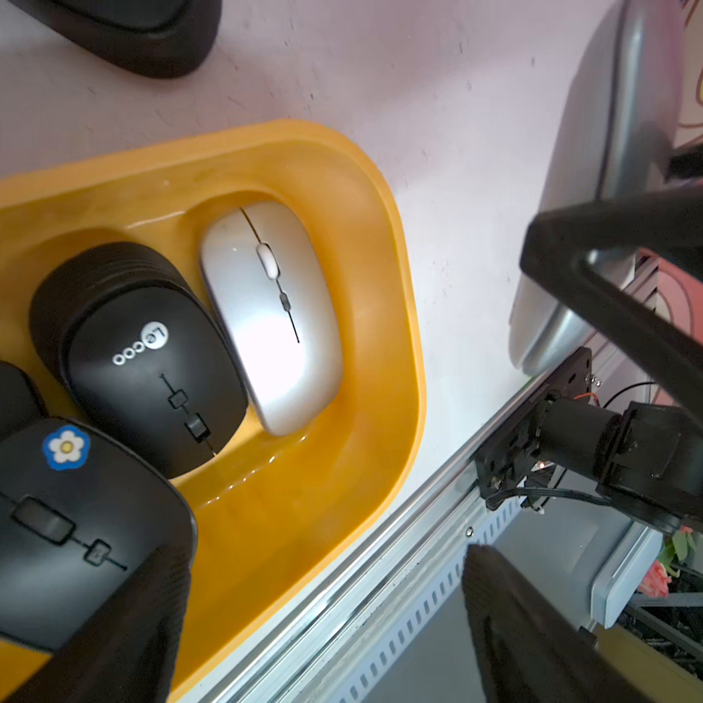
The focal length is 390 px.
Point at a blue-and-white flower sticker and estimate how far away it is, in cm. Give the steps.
Location: (69, 443)
Edge pixels: (58, 429), (77, 468)
Size in the image = sqrt((77 - 58)^2 + (468 - 429)^2) = 43 px
Real size: about 1.3 cm
Depth = focal length * real size / size in the image = 390 * 1.3 / 43 = 11.8 cm
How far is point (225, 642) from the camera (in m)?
0.152
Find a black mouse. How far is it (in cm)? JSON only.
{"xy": [49, 518], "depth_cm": 11.9}
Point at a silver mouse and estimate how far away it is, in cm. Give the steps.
Location: (264, 276)
Edge pixels: (237, 210), (317, 413)
Size in the image = sqrt((317 - 237)^2 + (413 - 210)^2) = 218 px
Real size: about 10.6 cm
Depth = focal length * real size / size in the image = 390 * 10.6 / 218 = 19.0 cm
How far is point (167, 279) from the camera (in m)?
0.147
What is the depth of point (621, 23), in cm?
10.2
